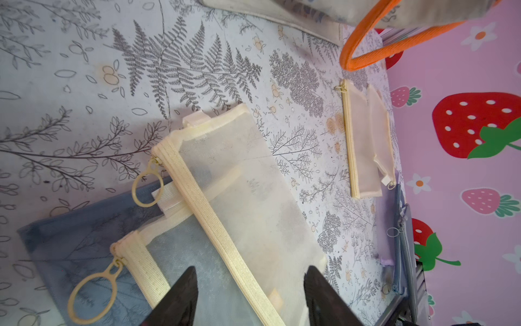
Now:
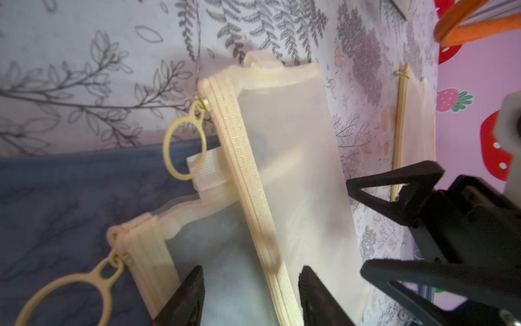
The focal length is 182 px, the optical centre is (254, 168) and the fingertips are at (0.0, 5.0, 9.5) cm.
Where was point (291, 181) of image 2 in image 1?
[235, 192]
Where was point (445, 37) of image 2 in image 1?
[347, 66]
